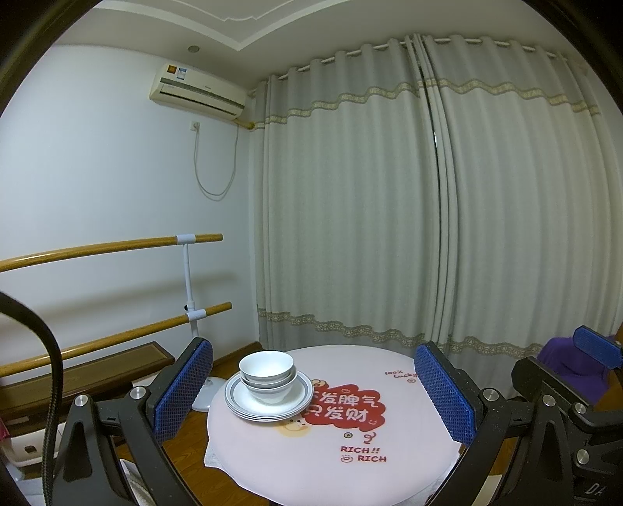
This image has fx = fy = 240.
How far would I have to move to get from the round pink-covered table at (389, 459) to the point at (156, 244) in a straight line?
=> approx. 132.9 centimeters
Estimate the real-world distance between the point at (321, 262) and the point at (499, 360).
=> approx. 138.3 centimeters
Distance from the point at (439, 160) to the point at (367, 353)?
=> approx. 109.9 centimeters
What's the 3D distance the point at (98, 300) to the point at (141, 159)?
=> approx. 96.9 centimeters
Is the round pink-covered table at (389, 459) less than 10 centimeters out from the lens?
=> nope
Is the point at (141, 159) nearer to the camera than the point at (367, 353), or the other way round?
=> the point at (367, 353)
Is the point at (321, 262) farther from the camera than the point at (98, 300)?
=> yep
